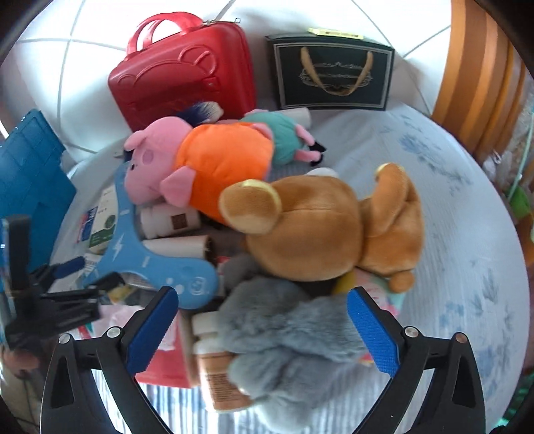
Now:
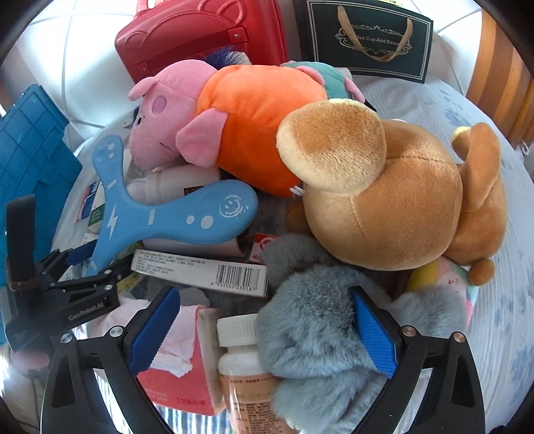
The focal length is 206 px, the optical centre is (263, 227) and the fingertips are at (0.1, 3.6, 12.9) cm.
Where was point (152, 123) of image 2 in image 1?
[142, 171]
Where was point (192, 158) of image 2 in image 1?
[172, 200]
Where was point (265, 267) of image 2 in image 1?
[223, 277]
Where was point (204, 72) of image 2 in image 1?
[181, 131]
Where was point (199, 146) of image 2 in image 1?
[177, 192]
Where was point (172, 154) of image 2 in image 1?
[157, 194]
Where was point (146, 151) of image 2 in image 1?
[139, 191]
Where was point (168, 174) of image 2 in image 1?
[156, 209]
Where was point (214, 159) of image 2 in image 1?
[188, 201]
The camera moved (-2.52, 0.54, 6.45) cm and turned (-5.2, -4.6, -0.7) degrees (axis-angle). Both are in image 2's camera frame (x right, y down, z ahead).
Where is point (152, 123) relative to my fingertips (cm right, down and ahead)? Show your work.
Match in image 1: (142, 171)
Lens distortion: too large to triangulate
Estimated depth ≈ 14.3 cm
Right of the camera ≈ -9.7 cm
Down from the camera ≈ -9.0 cm
Offset = (right, down, depth) − fingertips = (-9.7, -9.0, 14.3) − (0.1, 3.6, 12.9) = (-9.8, -12.6, 1.4) cm
Between the fingers? no
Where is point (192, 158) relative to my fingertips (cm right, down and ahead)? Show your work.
Match in image 1: (172, 200)
Lens distortion: too large to triangulate
Estimated depth ≈ 14.5 cm
Right of the camera ≈ -5.5 cm
Down from the camera ≈ -5.3 cm
Offset = (right, down, depth) − fingertips = (-5.5, -5.3, 14.5) − (0.1, 3.6, 12.9) = (-5.6, -8.9, 1.6) cm
Between the fingers? no
